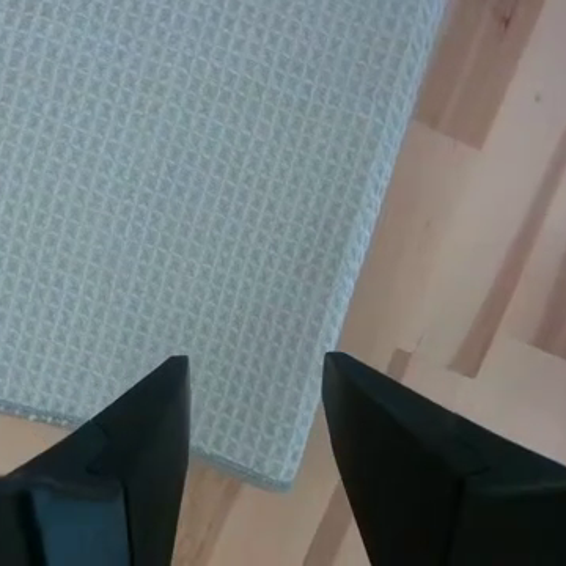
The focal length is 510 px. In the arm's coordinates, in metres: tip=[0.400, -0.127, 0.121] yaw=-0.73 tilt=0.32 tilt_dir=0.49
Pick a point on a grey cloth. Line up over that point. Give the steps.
Grey cloth: pixel (159, 151)
Going straight down, the gripper lands at: (200, 318)
Offset right in the picture ≈ -0.018 m
Offset up in the picture ≈ 0.074 m
Picture right, in the arm's axes = (cos(yaw), sin(yaw)) = (cos(-0.73), sin(-0.73)) = (0.745, -0.667)
Picture up, in the arm's axes = (-sin(yaw), cos(yaw)) = (0.667, 0.745)
Move = offset right × picture right + offset up × picture up = -0.018 × (0.745, -0.667) + 0.074 × (0.667, 0.745) = (0.036, 0.067) m
Target = tip + move = (0.400, -0.127) + (0.036, 0.067) = (0.436, -0.060) m
Length of the move = √(0.036² + 0.067²) = 0.076 m
Already lined up (within 0.02 m)? 0.076 ≥ 0.02, so no
